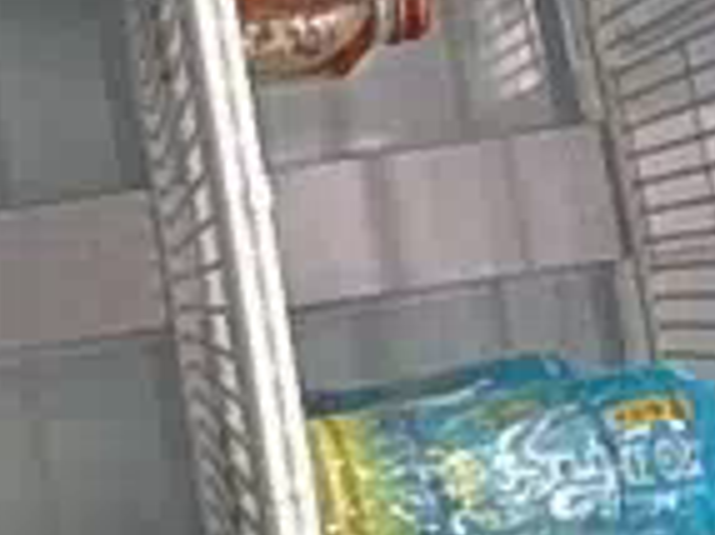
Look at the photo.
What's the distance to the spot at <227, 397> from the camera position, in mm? 483 millimetres.
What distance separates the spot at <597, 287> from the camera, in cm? 72.6 centimetres.
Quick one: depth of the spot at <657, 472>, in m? 0.397 metres.
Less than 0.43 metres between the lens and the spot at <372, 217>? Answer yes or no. No.
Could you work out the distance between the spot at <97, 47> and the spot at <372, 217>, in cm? 19.8 centimetres.
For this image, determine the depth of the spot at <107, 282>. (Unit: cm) 63.9 centimetres.
